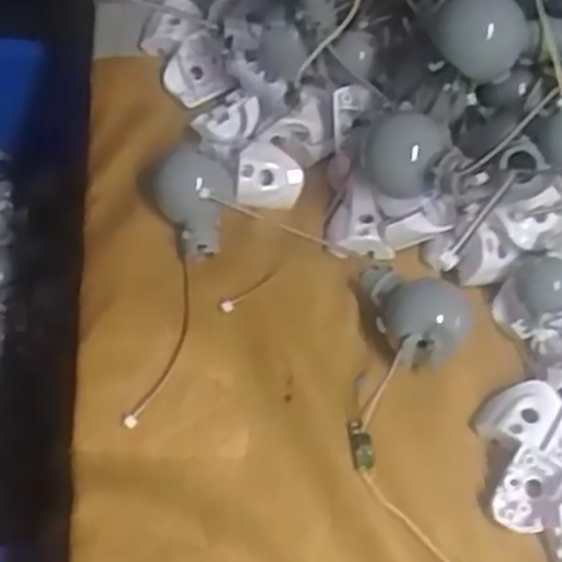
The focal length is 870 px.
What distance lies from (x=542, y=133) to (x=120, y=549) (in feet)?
0.76

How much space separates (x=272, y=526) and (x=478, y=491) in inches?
3.32

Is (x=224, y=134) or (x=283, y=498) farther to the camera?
(x=224, y=134)

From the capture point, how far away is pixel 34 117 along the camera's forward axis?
0.78 m

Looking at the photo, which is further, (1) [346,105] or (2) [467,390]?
(1) [346,105]

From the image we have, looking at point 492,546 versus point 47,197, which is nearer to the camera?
point 492,546

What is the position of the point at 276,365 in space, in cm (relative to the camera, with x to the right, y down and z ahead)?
(-0.2, 3.7, 37.6)

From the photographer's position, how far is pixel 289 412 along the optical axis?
36.8 centimetres

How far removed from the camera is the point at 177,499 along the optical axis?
1.141 feet

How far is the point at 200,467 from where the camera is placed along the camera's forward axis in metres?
0.35

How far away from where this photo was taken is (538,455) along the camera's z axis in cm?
34.4

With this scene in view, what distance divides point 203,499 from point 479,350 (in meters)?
0.14

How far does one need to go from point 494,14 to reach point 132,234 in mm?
188

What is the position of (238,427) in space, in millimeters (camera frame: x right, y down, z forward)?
(-18, 61, 363)

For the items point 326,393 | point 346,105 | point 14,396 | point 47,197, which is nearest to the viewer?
point 326,393

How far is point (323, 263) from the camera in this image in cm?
40.8

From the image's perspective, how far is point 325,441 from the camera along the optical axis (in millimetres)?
357

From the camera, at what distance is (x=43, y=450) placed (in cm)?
66.8

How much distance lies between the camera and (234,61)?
436 millimetres

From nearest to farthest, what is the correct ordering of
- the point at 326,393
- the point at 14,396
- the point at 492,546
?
1. the point at 492,546
2. the point at 326,393
3. the point at 14,396

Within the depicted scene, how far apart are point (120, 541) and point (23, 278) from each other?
397mm

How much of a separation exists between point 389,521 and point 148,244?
0.556 feet

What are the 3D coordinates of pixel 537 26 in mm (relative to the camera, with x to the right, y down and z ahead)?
(104, -104, 356)
